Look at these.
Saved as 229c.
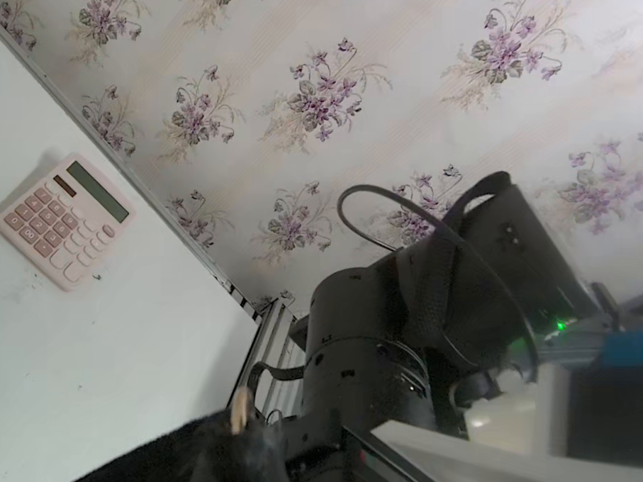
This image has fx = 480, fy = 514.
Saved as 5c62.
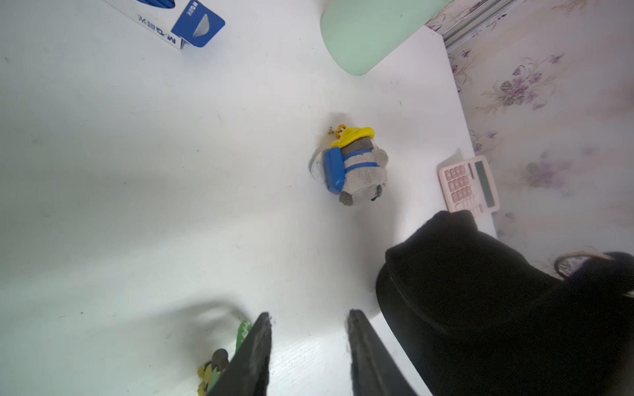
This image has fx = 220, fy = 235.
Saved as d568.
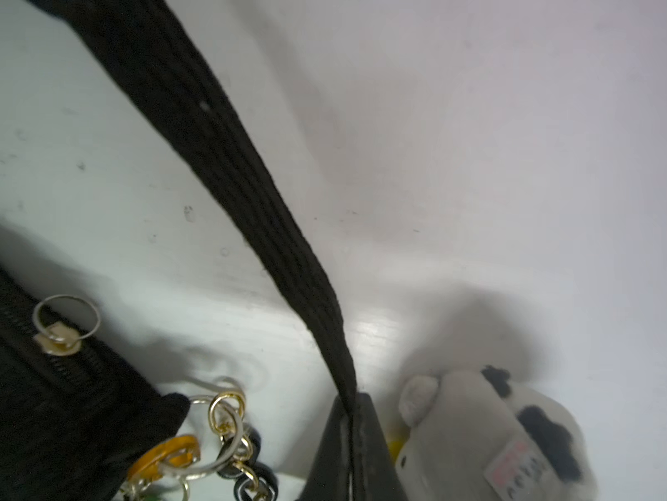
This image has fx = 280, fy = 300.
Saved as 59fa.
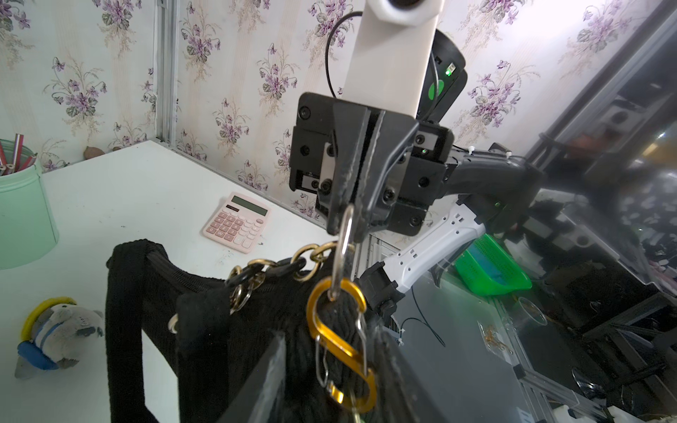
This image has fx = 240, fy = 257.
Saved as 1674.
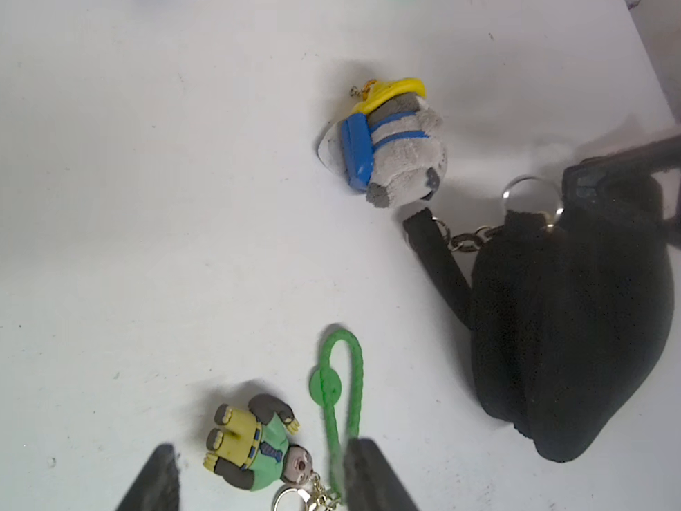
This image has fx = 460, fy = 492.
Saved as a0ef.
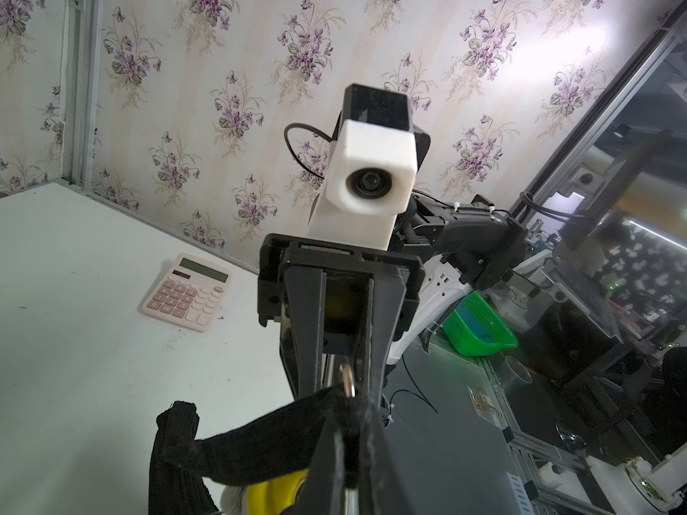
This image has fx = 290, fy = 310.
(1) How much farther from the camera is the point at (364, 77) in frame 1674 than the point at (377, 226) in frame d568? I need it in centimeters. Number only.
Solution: 27.1
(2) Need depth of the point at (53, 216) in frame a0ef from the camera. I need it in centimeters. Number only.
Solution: 60.8
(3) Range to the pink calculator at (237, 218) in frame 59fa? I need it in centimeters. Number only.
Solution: 60.7
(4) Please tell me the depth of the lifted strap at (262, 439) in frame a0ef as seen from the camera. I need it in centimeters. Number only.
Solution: 11.3
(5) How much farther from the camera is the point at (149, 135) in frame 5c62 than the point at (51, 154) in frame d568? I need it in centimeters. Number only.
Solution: 7.9
